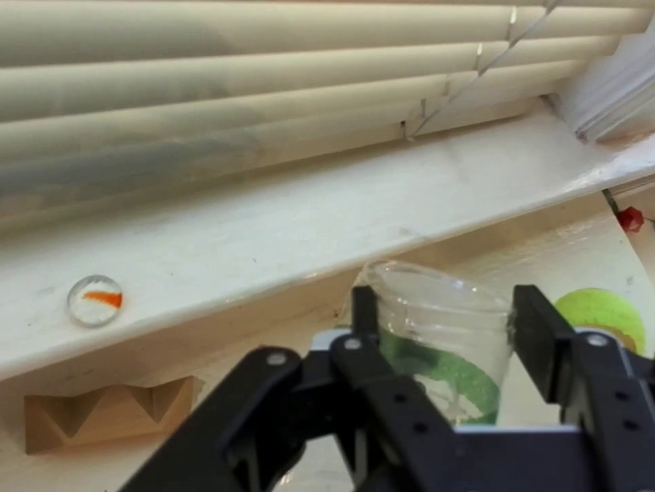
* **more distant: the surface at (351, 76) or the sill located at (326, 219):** sill located at (326, 219)
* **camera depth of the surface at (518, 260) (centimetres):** 38.6
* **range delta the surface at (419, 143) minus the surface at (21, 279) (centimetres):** 10.9
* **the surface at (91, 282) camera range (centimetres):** 18.2
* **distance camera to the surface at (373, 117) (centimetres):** 23.5
